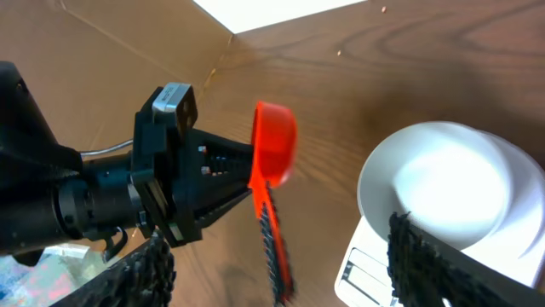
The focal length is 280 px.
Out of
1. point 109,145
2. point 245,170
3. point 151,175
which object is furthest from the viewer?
point 109,145

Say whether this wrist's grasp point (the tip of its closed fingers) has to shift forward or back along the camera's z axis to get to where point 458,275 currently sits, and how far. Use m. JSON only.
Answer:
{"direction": "back", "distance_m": 0.033}

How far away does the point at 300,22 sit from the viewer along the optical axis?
2.119 feet

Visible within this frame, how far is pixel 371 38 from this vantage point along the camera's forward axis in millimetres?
460

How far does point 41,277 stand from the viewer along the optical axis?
77.3 centimetres

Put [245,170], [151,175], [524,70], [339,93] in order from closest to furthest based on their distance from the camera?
[151,175] → [245,170] → [524,70] → [339,93]

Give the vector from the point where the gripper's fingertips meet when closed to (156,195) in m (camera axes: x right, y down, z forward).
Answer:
(-0.072, -0.007, 0.081)

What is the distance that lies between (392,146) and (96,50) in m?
0.78

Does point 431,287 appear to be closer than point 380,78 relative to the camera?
Yes

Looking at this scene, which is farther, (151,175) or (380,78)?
(380,78)

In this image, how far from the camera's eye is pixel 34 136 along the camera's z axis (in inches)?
6.43

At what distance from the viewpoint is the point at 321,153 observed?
0.44 metres

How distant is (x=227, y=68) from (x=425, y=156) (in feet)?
2.25

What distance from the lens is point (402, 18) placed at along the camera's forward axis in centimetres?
42.9

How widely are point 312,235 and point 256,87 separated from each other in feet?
1.33

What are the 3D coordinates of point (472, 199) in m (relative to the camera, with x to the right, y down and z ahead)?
(0.178, 0.042, 0.241)

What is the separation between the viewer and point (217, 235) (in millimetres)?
555

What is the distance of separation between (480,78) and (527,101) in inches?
2.13

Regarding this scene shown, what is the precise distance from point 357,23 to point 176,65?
0.56m

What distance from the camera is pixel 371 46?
1.489 ft

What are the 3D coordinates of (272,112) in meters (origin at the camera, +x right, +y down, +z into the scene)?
(0.001, -0.027, 0.188)

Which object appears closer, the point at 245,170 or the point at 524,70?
the point at 245,170

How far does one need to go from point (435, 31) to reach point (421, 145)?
0.21 metres

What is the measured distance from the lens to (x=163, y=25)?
31.50 inches

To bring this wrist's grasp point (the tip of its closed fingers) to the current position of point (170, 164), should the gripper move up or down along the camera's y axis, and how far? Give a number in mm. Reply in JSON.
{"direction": "up", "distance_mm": 27}

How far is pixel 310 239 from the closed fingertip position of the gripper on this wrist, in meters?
0.32

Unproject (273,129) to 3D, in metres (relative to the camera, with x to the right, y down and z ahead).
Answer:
(0.003, -0.015, 0.181)
